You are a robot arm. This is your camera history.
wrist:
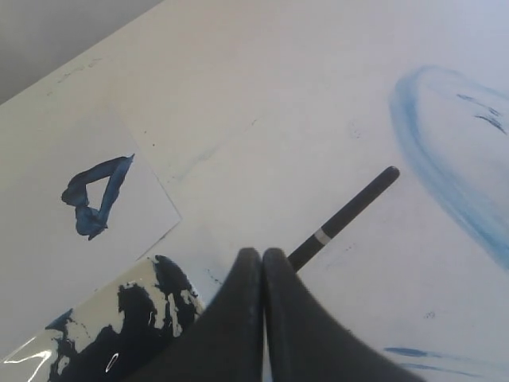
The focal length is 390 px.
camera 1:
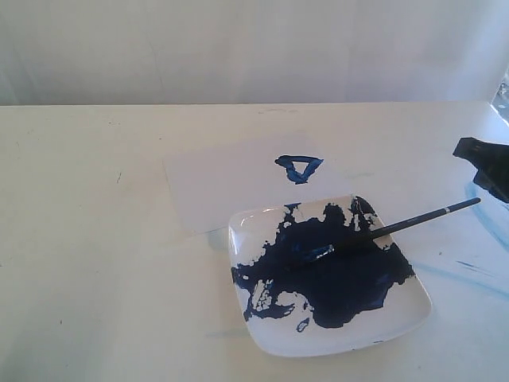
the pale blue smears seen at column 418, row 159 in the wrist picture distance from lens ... 0.27 m
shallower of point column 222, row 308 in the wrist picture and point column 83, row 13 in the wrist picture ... point column 222, row 308 in the wrist picture
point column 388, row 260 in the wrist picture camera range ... 0.25 m
